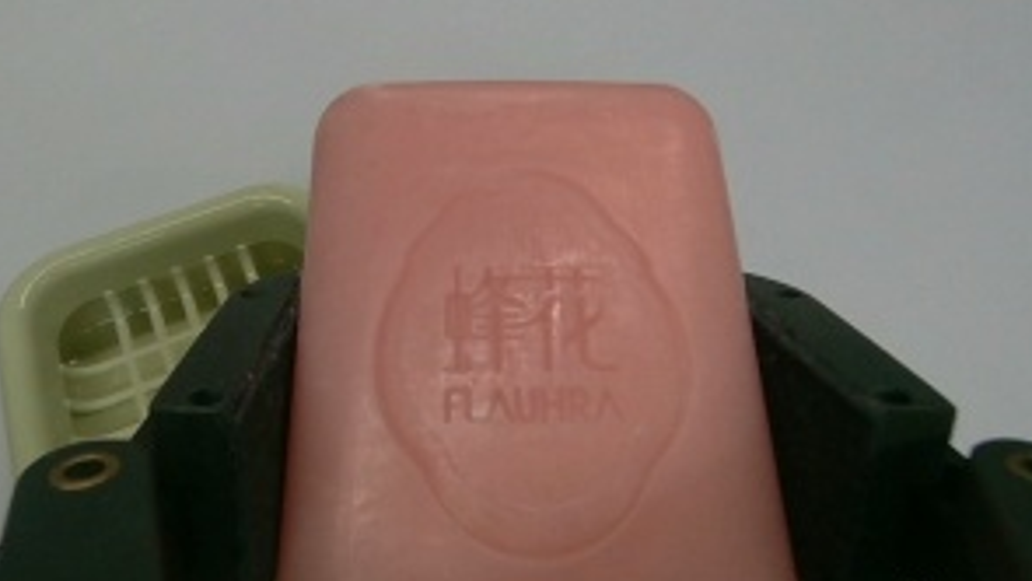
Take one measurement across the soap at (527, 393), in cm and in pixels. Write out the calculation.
True size: about 5.0 cm
Endpoints: (295, 393), (760, 393)
Size in pixels = 760 - 295 = 465 px
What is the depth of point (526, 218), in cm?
8.5
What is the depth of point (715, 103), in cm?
26.0
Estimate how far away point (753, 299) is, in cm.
9.1
